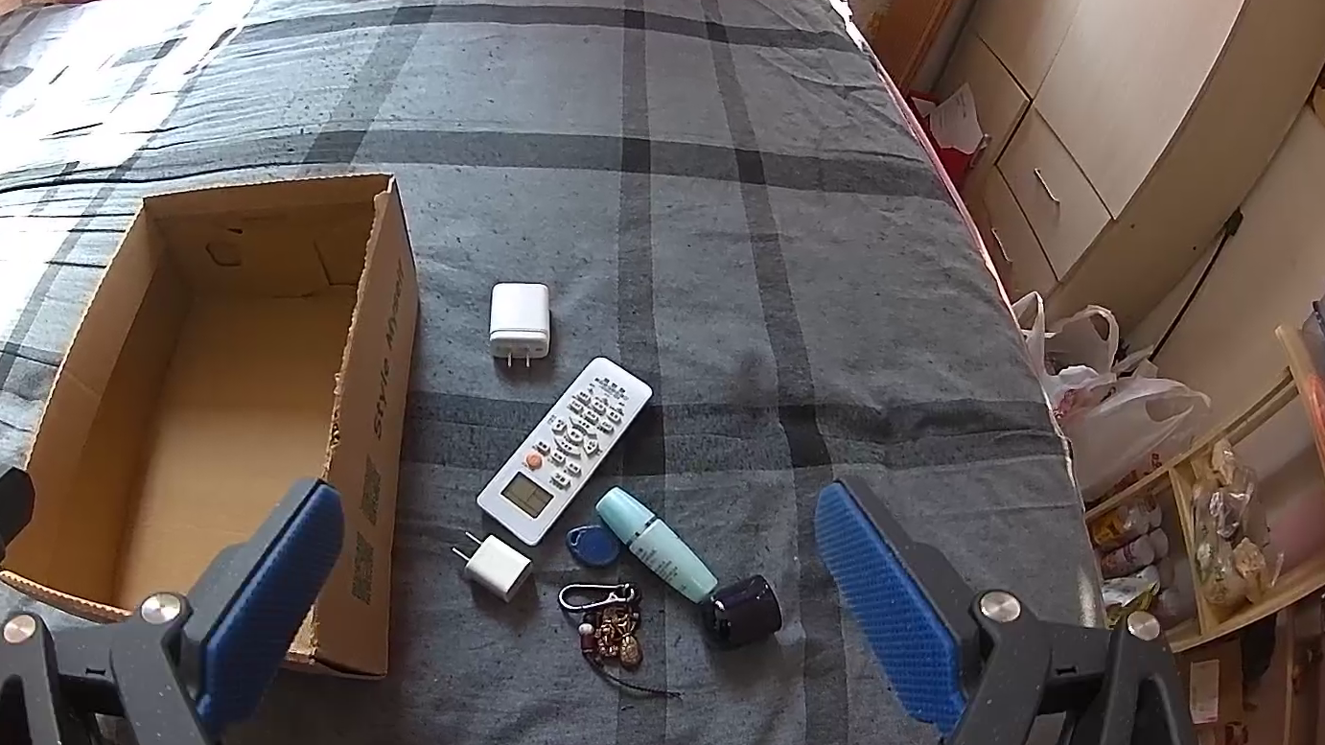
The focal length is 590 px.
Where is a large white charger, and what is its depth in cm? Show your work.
Position in the image: (519, 317)
Opposite edges: (519, 283), (519, 360)
Apparent span = 360 - 283 = 77 px
Actual span ~ 5.8 cm
Distance = focal length * actual span / apparent span = 590 * 5.8 / 77 = 44.4 cm
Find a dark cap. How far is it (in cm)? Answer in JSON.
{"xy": [745, 612], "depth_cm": 29.1}
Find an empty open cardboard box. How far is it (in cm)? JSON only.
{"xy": [375, 416], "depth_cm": 30.7}
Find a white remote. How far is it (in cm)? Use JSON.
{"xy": [564, 450], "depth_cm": 36.6}
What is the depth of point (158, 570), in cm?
29.7
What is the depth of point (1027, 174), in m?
0.998
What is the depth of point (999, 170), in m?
1.103
